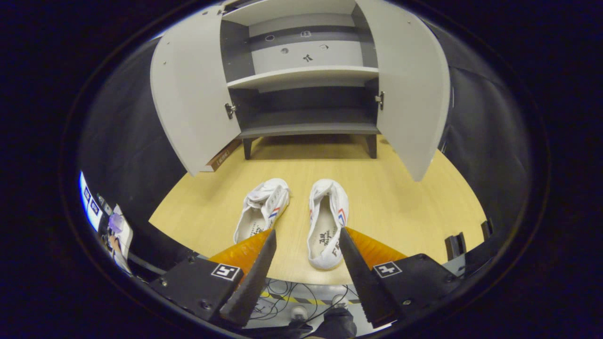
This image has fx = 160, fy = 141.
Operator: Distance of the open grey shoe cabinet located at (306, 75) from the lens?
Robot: Approximately 0.418 m
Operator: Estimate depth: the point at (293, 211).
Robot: Approximately 0.404 m
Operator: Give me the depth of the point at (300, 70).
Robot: Approximately 0.354 m
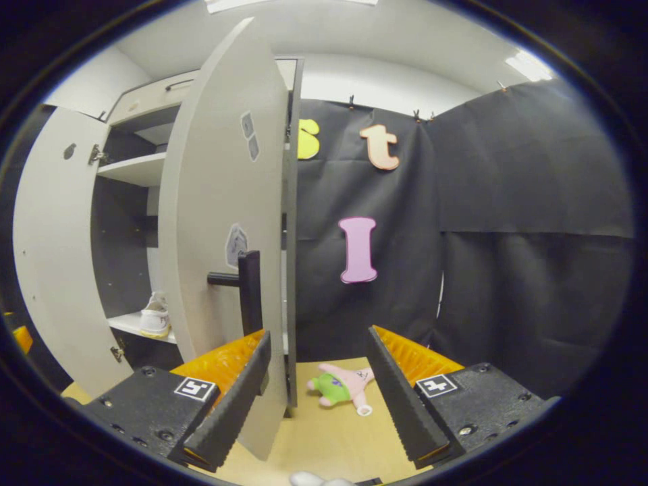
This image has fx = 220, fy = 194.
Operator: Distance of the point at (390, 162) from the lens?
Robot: Approximately 0.881 m
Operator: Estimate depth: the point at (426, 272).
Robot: Approximately 0.932 m
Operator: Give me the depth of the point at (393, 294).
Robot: Approximately 0.940 m
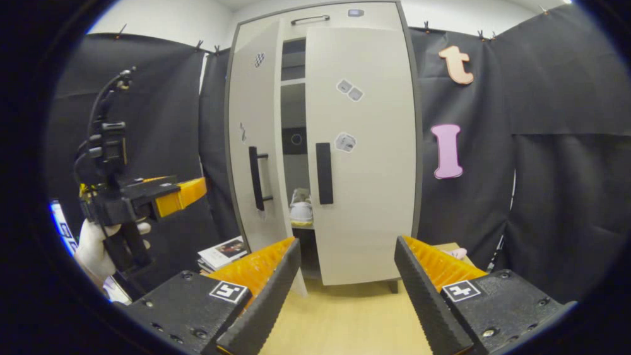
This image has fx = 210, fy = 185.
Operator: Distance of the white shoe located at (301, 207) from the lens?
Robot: Approximately 0.546 m
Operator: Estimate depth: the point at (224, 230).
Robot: Approximately 1.268 m
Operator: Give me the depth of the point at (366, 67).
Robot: Approximately 0.375 m
